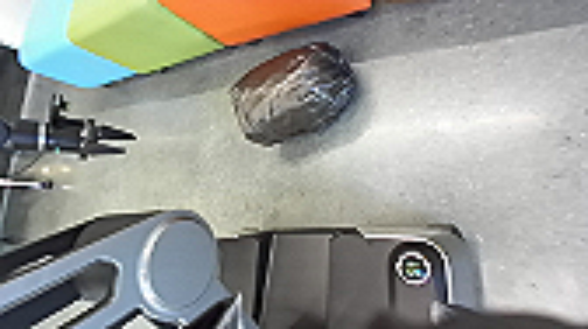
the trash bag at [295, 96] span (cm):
35
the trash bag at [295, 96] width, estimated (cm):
23
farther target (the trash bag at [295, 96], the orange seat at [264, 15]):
orange seat
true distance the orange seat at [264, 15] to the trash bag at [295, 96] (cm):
33
